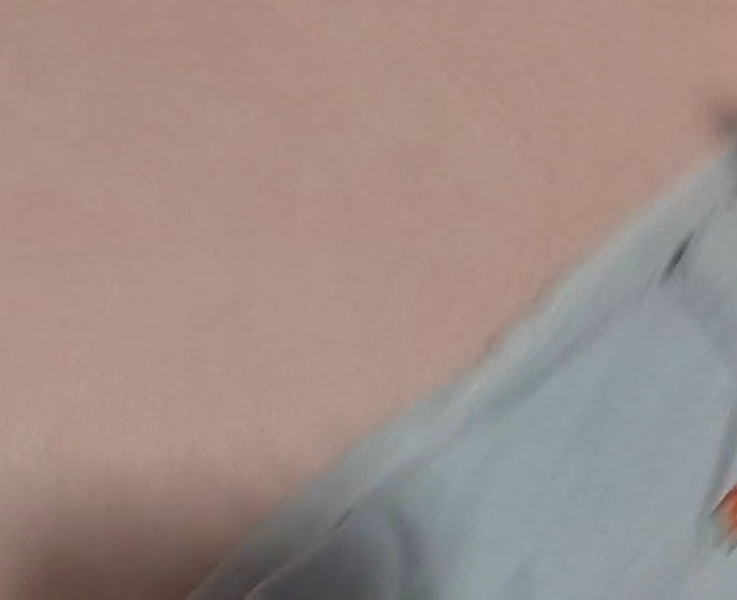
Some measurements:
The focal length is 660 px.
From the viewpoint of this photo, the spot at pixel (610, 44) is 9.9 in away.
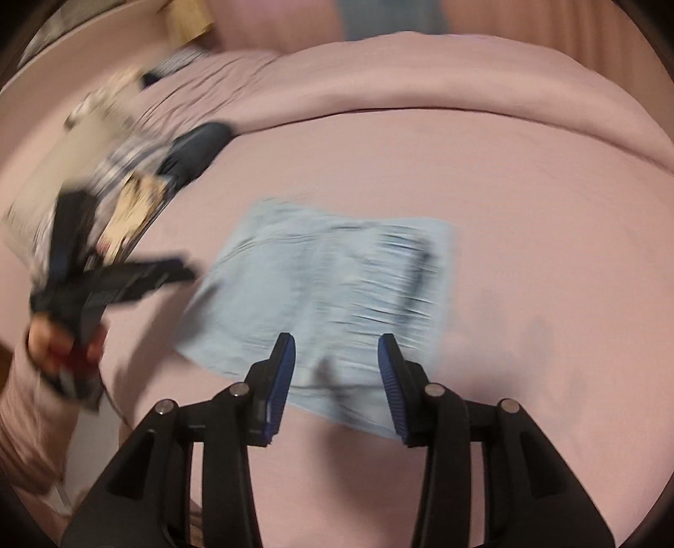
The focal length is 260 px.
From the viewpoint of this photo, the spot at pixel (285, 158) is 15.5 in away.
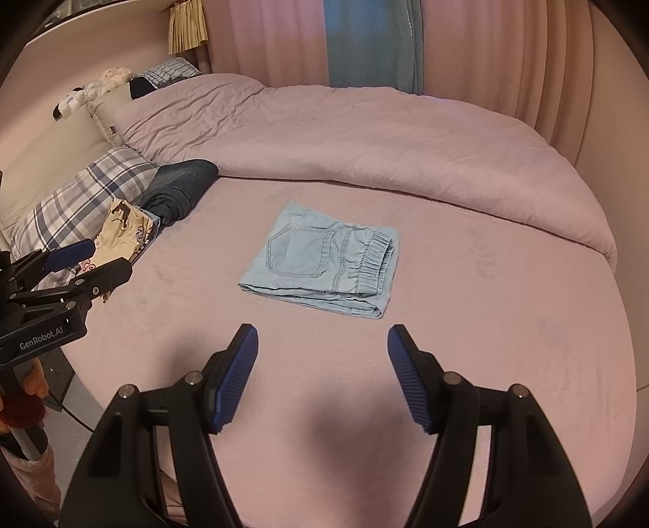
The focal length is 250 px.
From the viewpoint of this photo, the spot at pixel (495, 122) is 25.9 in away.
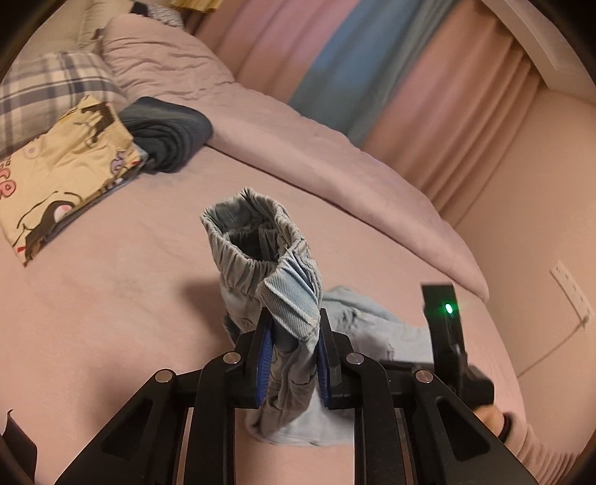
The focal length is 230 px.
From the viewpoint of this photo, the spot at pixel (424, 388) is 2.3 in away.
